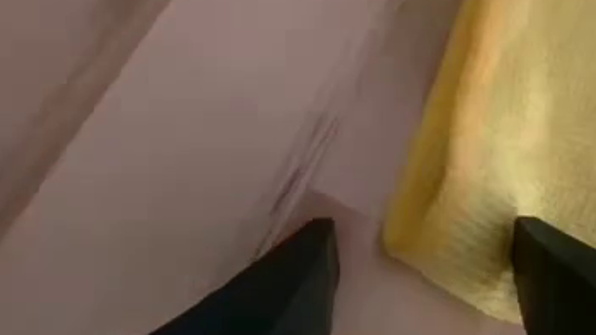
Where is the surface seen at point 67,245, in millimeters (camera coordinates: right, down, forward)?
(-40, 14, 104)

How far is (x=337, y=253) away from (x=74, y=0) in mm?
70

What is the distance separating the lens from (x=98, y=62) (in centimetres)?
11.0

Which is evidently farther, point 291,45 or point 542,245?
point 291,45

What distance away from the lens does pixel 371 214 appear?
10.8cm

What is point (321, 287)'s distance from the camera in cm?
9.2

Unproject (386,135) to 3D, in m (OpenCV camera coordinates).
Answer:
(0.018, -0.006, 0.111)

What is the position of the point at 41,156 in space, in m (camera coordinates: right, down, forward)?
(-0.045, -0.002, 0.106)

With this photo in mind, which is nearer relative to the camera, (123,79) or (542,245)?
(542,245)

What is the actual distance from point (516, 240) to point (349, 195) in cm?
3.3

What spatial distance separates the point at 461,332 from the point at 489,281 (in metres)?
0.011

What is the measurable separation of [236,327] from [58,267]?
5.0cm

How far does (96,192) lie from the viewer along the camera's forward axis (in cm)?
10.6

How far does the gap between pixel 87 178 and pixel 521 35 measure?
92 millimetres

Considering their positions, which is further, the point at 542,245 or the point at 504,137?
the point at 504,137

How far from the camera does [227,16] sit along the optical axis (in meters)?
0.114

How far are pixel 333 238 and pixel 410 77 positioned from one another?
3.8 cm

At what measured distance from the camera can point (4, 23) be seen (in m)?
0.111

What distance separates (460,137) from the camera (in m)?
0.107

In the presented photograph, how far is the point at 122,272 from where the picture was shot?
103mm

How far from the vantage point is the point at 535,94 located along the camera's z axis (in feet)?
0.367
